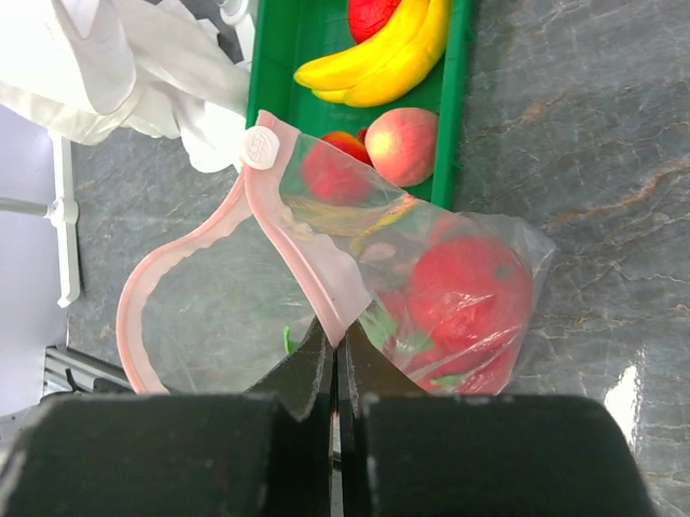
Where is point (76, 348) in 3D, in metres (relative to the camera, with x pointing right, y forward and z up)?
(-0.520, 0.814, -0.173)

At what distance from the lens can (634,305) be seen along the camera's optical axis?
0.334m

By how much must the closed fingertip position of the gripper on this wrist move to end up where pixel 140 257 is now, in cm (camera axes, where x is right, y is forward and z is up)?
(-33.6, 55.2, 2.4)

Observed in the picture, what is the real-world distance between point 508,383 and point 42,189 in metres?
0.930

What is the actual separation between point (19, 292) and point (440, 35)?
0.900 metres

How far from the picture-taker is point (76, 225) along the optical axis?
0.822 m

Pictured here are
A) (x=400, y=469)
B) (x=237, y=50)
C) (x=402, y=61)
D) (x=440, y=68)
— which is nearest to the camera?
(x=400, y=469)

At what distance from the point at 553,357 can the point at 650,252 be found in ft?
0.373

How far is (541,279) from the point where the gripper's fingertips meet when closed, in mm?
282

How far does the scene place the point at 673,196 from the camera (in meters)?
0.322

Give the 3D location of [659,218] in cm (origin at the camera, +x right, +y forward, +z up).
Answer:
(24.7, 32.6, 3.3)

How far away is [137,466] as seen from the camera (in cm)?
3.1

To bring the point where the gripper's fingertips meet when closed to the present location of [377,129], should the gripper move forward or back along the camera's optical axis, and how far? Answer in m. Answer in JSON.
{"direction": "forward", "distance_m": 0.232}

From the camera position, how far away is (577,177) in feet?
1.174

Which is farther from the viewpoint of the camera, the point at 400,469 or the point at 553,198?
the point at 553,198

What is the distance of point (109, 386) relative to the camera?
738 millimetres

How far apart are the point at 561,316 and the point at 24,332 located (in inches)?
38.08

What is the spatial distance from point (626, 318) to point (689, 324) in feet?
0.129

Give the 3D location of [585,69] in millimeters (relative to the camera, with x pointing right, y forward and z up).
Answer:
(207, 356, 162)

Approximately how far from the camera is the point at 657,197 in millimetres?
328

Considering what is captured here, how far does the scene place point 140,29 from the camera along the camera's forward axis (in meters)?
0.392

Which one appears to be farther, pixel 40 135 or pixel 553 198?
pixel 40 135

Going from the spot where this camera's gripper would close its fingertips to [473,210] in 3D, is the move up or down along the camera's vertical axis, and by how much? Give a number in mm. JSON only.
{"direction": "up", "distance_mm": 68}

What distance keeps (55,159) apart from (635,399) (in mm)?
1009

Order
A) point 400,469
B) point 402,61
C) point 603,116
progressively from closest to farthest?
point 400,469 → point 603,116 → point 402,61

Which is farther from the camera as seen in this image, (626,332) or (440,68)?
(440,68)

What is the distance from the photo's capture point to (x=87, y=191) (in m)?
0.801
